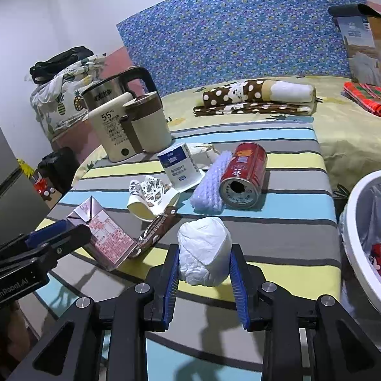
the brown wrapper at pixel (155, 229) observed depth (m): 0.24
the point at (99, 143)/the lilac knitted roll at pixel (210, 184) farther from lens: point at (99, 143)
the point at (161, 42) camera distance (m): 1.21
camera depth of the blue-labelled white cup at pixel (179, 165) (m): 0.28
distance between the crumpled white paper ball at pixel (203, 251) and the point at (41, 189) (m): 1.33
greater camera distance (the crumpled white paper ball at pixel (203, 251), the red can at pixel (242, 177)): red can
